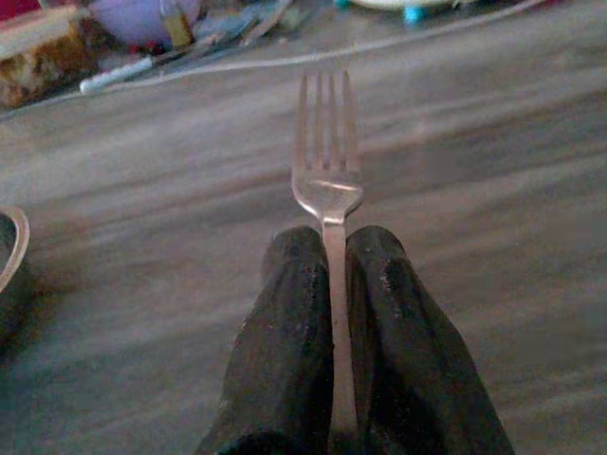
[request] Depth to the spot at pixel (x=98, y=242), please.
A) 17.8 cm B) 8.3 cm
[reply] A
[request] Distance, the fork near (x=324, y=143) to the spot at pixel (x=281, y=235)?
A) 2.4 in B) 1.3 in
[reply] A
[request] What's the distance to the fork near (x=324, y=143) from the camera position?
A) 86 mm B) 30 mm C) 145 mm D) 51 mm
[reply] C
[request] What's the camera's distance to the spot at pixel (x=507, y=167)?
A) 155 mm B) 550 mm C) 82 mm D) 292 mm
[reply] A
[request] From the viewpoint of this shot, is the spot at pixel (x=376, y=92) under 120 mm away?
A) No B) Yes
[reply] A
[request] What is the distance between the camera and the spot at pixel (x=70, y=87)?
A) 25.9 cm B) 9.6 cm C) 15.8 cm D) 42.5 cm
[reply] D
